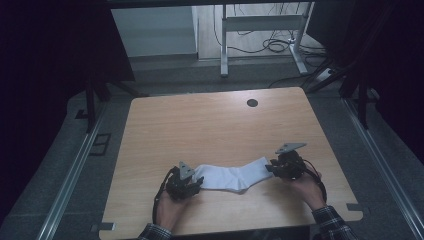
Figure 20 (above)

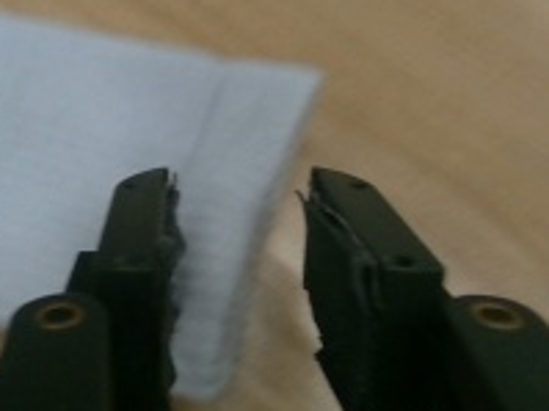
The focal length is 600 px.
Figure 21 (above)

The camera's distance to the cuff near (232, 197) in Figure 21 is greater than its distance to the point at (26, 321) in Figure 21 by 0.067 m.
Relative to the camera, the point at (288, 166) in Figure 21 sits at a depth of 0.144 m.
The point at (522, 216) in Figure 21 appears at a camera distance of 0.147 m.
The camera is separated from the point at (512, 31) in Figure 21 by 0.165 m.
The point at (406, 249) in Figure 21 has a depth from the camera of 0.081 m.
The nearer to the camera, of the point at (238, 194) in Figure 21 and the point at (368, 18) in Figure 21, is the point at (238, 194) in Figure 21.
